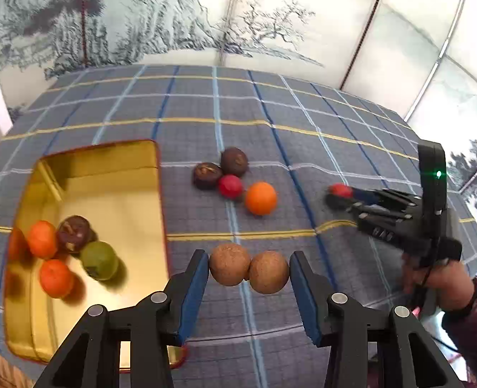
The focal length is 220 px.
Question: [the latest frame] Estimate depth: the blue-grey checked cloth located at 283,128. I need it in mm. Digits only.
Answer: 399

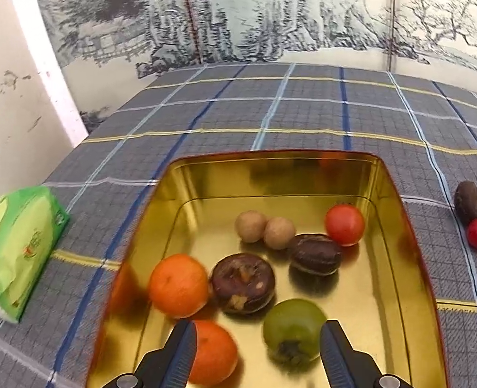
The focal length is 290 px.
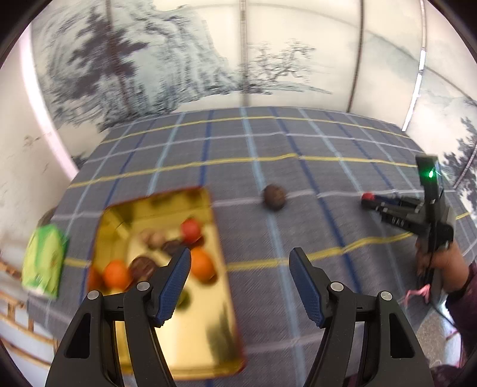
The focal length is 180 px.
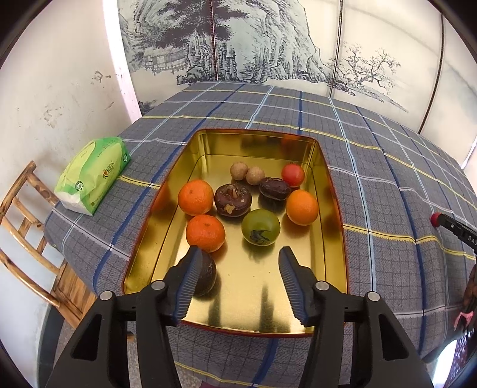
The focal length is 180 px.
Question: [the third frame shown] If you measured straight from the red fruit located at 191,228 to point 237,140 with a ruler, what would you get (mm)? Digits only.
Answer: 271

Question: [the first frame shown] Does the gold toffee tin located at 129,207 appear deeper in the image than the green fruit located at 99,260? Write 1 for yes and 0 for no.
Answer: 1

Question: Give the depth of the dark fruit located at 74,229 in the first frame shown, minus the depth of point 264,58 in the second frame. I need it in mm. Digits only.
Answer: -527

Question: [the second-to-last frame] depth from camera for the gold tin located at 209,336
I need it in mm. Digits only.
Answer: 167

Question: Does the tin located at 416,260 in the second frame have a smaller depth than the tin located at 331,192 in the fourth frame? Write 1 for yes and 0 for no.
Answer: 1

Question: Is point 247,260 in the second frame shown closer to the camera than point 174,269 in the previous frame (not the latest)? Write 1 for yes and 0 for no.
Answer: 0

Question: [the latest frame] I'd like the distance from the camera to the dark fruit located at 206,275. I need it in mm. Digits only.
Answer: 140

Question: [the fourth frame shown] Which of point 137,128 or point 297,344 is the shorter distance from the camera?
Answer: point 297,344

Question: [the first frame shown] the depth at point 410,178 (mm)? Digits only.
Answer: 401

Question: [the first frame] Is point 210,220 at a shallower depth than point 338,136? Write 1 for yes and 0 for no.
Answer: 1

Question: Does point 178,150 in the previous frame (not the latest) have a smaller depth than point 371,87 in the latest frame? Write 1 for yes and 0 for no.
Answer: 1

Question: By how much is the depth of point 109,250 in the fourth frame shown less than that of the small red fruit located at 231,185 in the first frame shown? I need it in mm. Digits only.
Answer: 72

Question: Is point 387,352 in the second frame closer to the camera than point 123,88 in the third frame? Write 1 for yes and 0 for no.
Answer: 1

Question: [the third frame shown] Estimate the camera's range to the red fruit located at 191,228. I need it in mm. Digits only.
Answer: 236

